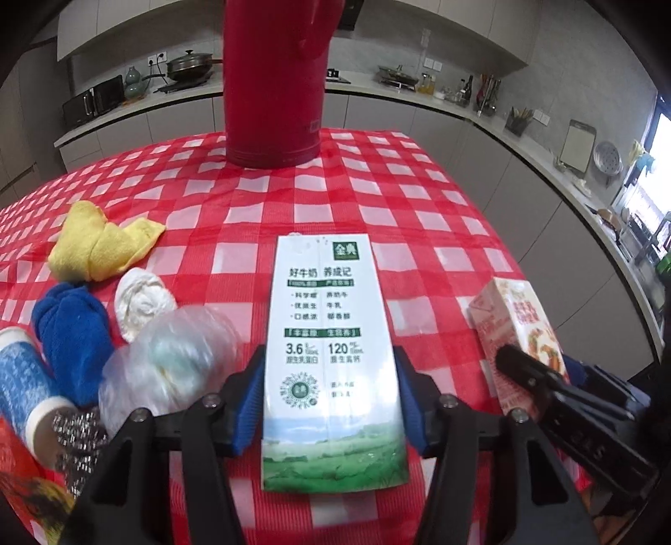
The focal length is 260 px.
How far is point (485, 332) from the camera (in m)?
0.159
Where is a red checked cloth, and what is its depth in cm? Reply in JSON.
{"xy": [378, 201], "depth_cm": 25.7}
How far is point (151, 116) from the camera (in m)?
1.000
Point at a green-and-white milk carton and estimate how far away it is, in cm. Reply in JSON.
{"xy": [331, 336], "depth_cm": 11.4}
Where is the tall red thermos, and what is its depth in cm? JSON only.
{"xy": [273, 84], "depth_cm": 20.5}
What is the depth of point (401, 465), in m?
0.078
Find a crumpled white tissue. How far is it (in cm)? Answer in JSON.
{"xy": [141, 302], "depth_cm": 12.8}
